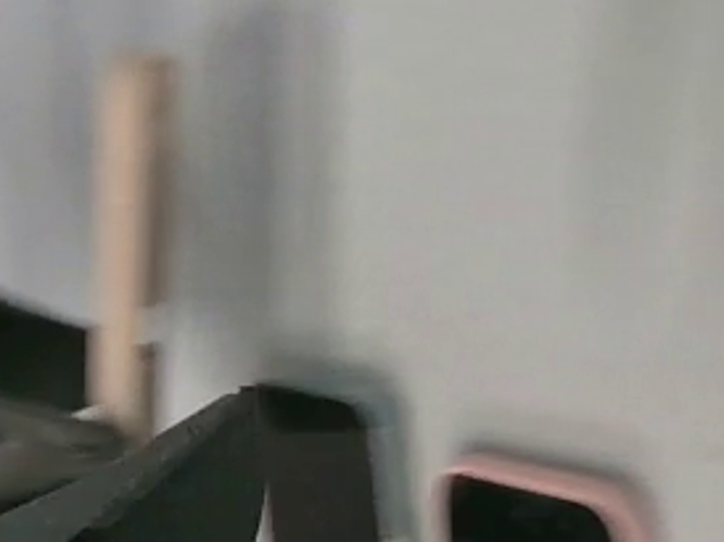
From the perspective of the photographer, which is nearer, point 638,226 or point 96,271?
point 638,226

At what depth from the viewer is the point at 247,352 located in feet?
1.325

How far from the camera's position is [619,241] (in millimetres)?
274

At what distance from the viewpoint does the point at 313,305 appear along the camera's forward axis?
37.1 cm

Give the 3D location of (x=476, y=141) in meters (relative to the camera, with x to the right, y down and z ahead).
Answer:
(0.035, -0.038, 0.306)

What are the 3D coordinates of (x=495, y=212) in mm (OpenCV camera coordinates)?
(40, -17, 304)

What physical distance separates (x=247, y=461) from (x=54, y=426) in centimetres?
18.3

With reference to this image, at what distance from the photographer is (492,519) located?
12.15 inches

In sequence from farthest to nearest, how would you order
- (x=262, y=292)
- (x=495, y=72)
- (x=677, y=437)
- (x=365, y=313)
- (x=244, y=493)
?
(x=262, y=292), (x=365, y=313), (x=495, y=72), (x=677, y=437), (x=244, y=493)

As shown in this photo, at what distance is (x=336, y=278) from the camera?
0.360 metres

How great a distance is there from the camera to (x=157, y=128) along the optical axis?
0.308 m

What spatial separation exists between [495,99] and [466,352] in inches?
3.09

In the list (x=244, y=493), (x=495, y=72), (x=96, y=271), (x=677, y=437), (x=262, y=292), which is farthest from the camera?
(x=96, y=271)

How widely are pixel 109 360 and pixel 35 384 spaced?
2.97 inches

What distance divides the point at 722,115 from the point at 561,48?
5.2 centimetres

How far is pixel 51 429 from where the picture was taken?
310 millimetres

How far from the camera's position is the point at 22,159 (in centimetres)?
50.9

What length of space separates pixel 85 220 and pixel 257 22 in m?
0.149

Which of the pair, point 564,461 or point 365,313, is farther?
point 365,313

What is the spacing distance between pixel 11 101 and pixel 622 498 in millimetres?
353

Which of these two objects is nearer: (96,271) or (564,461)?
(564,461)

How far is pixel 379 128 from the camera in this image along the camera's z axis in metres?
0.335

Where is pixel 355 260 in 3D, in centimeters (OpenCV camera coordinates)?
(-0.1, -0.3, 35.2)
